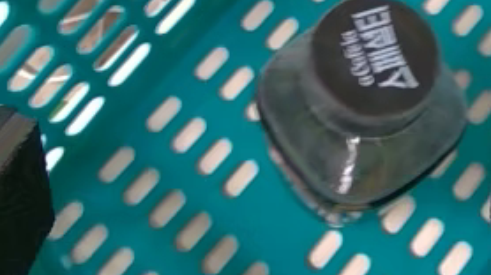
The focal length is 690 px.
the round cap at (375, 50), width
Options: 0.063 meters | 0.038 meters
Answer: 0.038 meters
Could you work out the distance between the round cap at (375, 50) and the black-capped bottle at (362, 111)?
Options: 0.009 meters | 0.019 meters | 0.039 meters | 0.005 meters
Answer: 0.019 meters
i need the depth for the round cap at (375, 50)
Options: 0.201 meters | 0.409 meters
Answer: 0.201 meters
